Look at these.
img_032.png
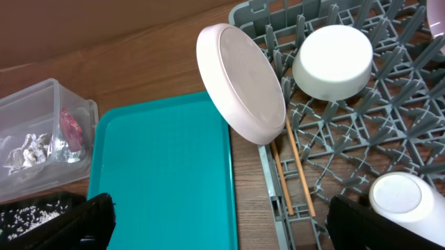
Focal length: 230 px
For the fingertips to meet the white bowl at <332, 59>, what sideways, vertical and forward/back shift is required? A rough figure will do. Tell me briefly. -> The white bowl at <332, 59> is 161 millimeters to the right, 22 millimeters up and 265 millimeters forward.
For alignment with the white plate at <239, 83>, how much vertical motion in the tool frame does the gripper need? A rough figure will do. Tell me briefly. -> Just 4 millimeters up.
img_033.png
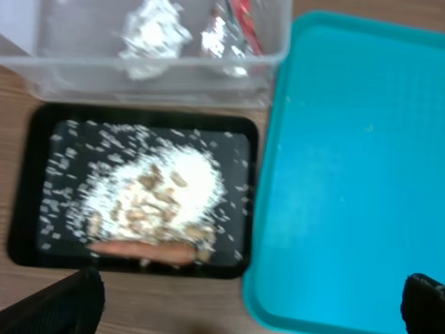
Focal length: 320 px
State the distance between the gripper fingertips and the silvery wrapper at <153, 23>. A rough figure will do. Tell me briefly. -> About 379 millimeters straight-line.
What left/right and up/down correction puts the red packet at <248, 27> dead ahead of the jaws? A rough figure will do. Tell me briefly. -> That's 9 millimeters to the left and 65 millimeters up.
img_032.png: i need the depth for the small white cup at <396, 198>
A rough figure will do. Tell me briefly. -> Roughly 238 millimeters.
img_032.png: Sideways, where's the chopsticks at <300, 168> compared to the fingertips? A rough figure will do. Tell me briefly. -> Should be 123 millimeters to the right.
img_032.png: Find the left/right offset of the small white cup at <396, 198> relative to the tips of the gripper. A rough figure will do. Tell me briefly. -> It's 187 millimeters to the right.
